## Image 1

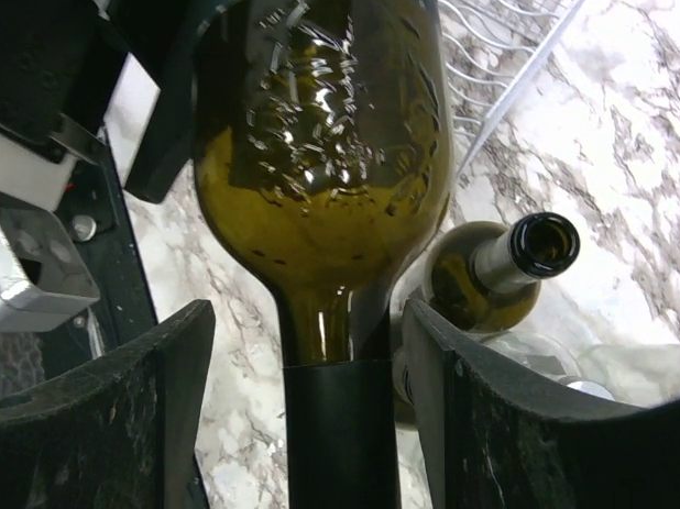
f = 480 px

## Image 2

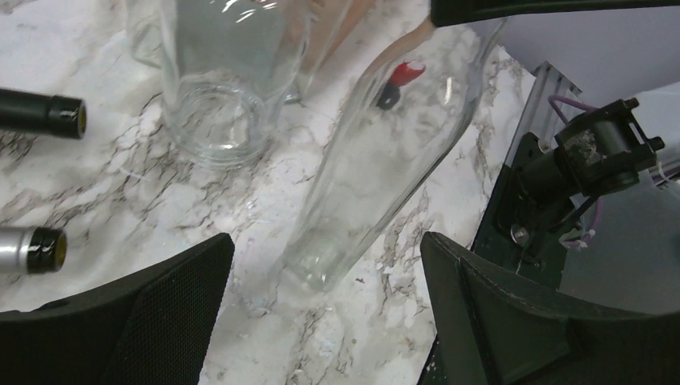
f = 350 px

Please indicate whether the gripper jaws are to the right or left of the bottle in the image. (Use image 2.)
Right.
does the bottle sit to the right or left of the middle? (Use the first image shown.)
Right.
